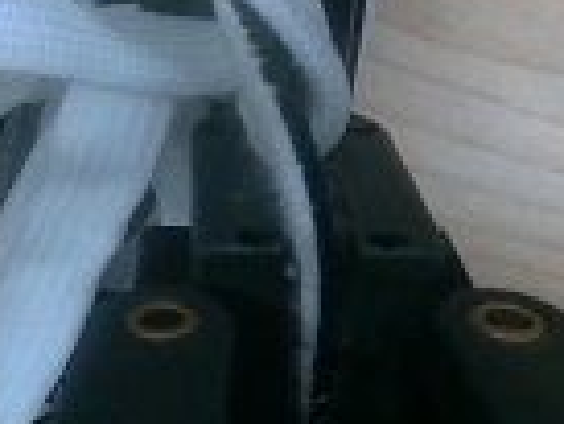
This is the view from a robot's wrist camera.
From where the camera stands, is pixel (158, 129) or pixel (319, 224) closer?
Answer:
pixel (319, 224)
From the camera, how far is pixel (146, 113) in cm?
Answer:
11.3
Which is farther from the spot the photo was taken from, pixel (557, 121) or pixel (249, 150)?
Answer:
pixel (557, 121)
Of pixel (117, 228) and pixel (491, 63), which one is farther from the camera?
Answer:
pixel (491, 63)
